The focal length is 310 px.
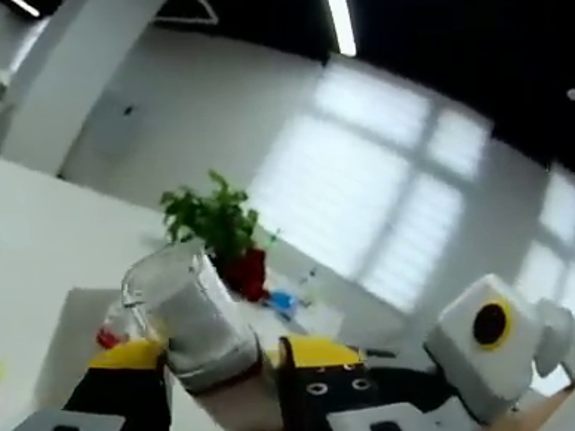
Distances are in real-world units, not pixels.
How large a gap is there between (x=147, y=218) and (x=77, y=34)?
202.9 cm

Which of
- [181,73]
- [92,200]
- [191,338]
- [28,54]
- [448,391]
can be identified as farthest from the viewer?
[181,73]

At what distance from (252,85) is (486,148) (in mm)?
2319

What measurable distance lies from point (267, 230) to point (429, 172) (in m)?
1.459

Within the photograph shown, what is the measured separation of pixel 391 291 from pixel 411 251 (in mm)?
344

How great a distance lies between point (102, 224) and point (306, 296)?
1.008m

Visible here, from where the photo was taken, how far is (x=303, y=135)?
2717 millimetres

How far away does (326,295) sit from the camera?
96.75 inches

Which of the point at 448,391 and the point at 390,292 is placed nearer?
the point at 448,391

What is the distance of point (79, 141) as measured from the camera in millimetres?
3288

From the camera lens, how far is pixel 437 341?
170 millimetres

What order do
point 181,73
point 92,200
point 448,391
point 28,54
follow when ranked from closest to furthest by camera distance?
point 448,391
point 92,200
point 28,54
point 181,73

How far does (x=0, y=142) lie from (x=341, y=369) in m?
3.058

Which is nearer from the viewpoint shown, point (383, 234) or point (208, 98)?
point (383, 234)

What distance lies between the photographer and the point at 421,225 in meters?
2.386

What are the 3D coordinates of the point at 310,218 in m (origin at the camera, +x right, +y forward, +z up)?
(0.190, 2.590, -0.025)

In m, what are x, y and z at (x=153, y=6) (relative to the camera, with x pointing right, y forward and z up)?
(-1.266, 2.461, 2.134)

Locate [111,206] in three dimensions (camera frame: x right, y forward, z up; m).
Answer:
(-0.747, 1.196, 0.031)

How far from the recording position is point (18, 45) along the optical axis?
12.067 feet

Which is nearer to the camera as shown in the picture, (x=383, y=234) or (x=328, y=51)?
(x=383, y=234)

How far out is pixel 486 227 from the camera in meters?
2.248

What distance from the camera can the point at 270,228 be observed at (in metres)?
2.642

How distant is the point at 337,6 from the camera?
1882 mm
